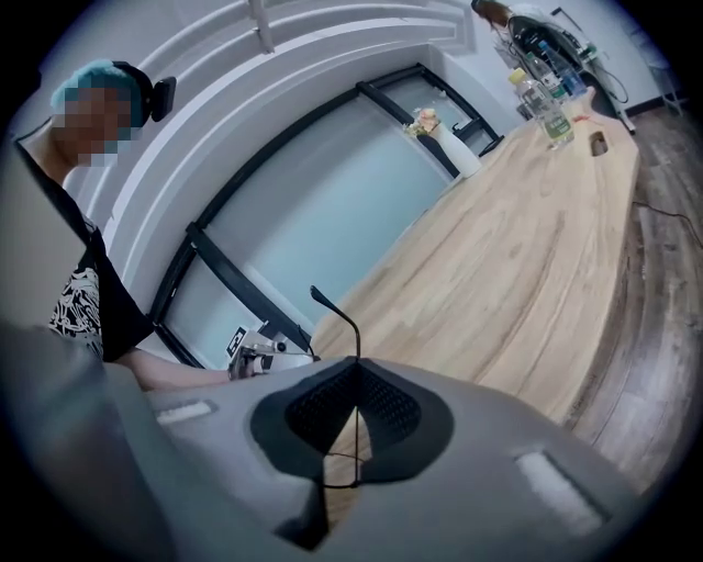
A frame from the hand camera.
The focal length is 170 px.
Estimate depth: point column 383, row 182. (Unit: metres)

I'd say 1.100m.

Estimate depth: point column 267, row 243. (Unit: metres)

I'd say 1.036m.

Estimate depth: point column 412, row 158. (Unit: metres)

I'd say 1.117m.

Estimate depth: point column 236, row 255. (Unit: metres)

I'd say 1.012m.

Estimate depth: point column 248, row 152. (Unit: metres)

I'd say 0.852m.

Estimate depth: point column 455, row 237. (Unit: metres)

I'd say 0.305m.

